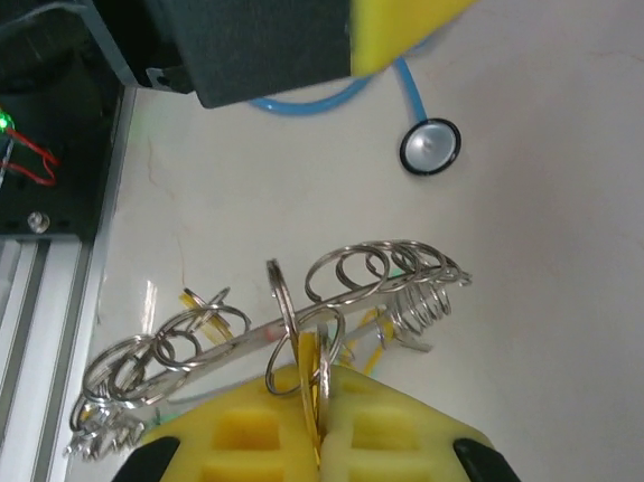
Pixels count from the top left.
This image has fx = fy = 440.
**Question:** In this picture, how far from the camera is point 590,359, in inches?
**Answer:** About 11.0 inches.

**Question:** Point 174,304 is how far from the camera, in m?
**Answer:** It's 0.281 metres away.

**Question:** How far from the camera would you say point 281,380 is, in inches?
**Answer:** About 3.3 inches from the camera.

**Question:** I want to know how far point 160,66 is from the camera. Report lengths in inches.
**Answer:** It's roughly 3.5 inches from the lens.

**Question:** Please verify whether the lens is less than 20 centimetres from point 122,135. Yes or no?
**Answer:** no

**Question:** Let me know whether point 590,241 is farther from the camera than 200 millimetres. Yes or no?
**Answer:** yes

